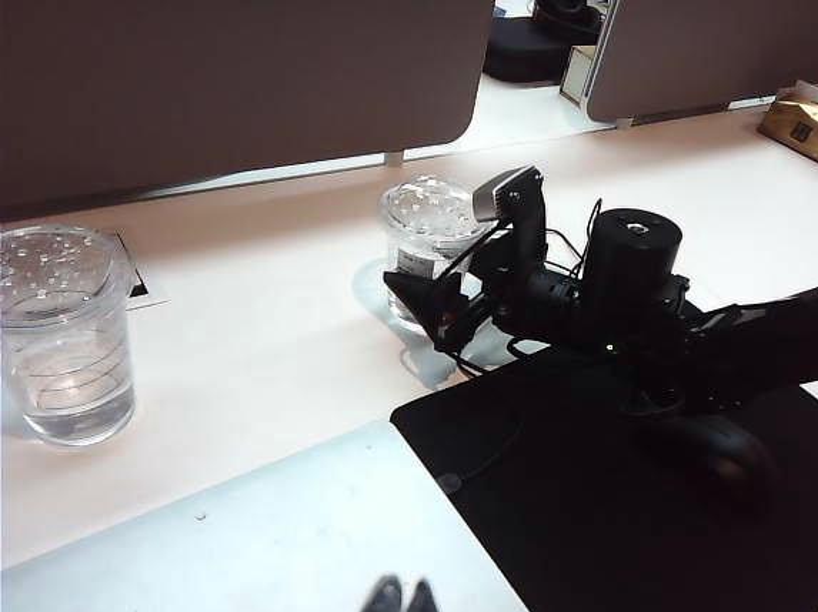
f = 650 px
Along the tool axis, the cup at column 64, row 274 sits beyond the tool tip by 28.4 centimetres.
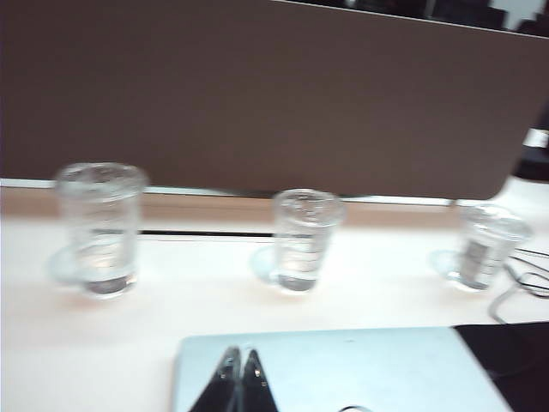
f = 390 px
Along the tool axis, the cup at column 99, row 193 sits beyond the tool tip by 30.8 centimetres.
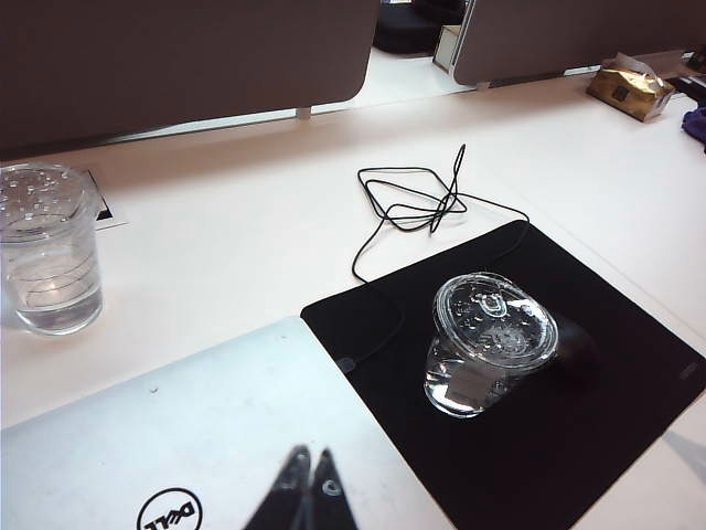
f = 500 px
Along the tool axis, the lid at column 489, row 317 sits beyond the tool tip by 25.7 centimetres.
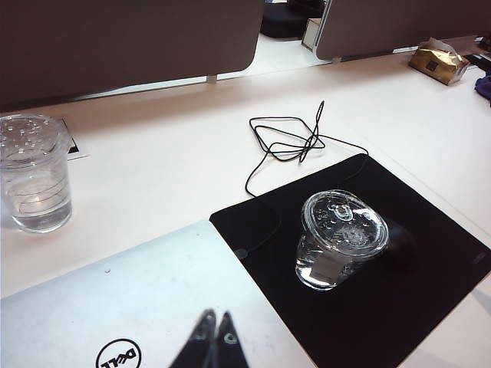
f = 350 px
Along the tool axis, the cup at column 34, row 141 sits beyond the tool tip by 28.4 centimetres.
